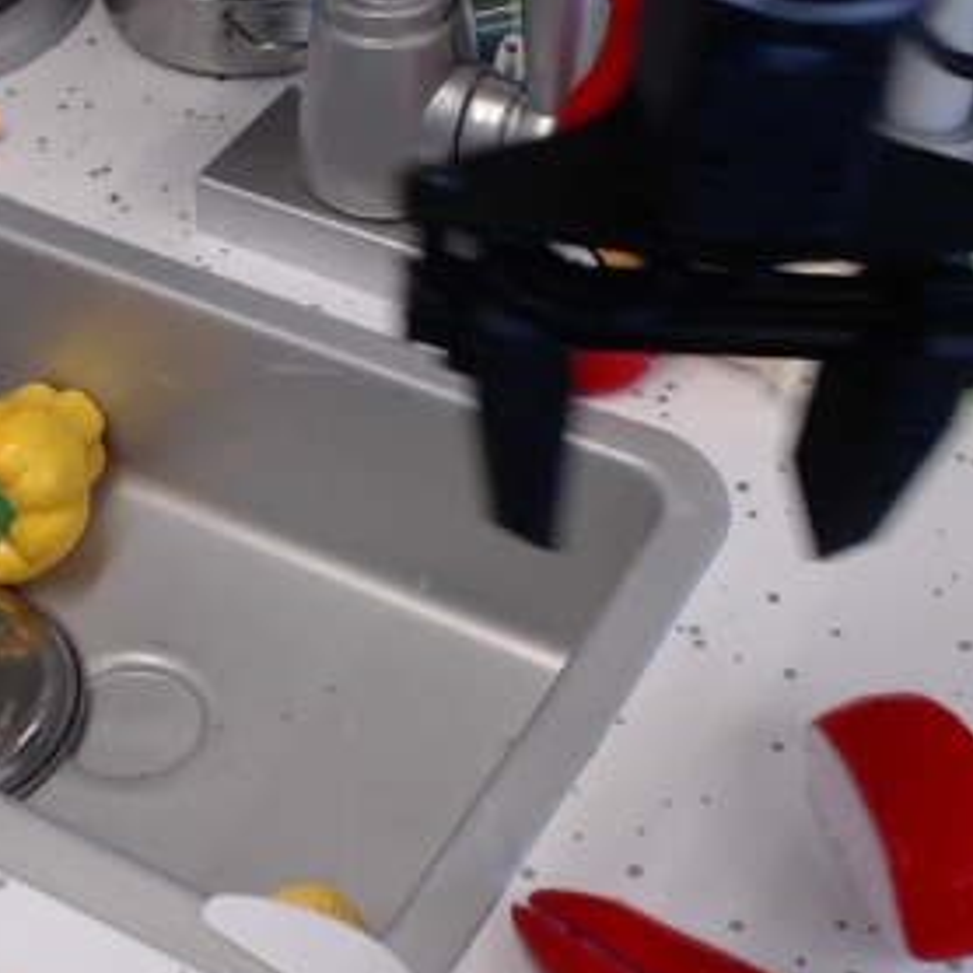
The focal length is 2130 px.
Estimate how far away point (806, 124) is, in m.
0.294
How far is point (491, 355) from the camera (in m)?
0.321
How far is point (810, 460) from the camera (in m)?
0.369
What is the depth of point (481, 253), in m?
0.323
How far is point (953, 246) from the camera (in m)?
0.315
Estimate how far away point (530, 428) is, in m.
0.332
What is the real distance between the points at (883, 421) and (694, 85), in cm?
7.1
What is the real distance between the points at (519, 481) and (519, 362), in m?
0.027
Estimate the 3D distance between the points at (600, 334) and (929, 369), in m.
0.050
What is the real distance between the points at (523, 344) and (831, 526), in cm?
7.1
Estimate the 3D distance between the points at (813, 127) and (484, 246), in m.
0.054
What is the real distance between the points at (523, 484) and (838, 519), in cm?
5.4
